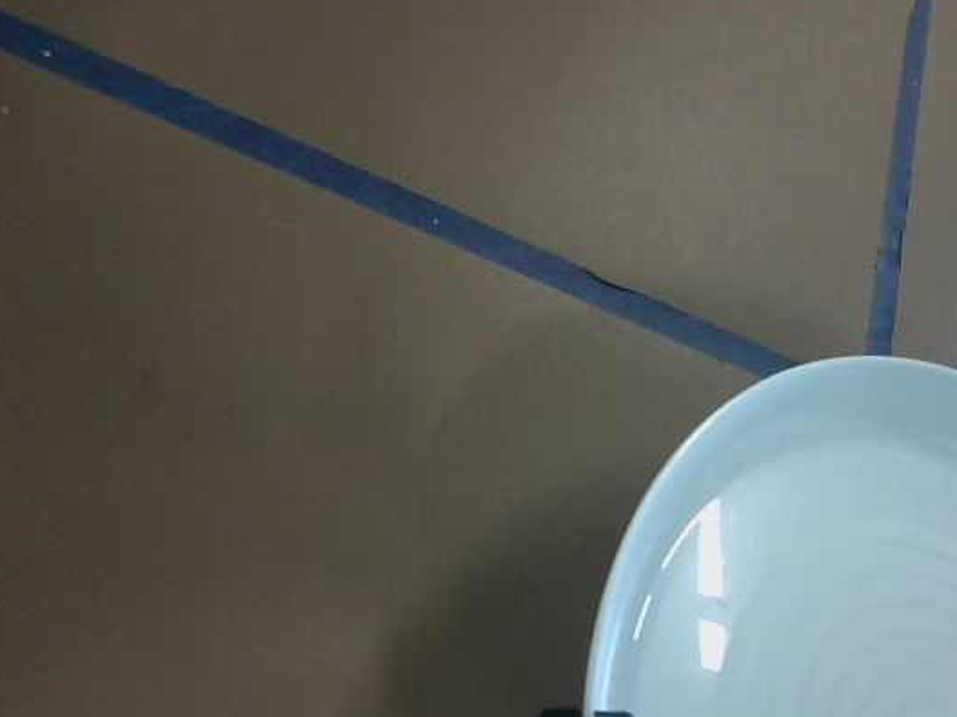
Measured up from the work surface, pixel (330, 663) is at 0 in.
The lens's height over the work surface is 8 in.
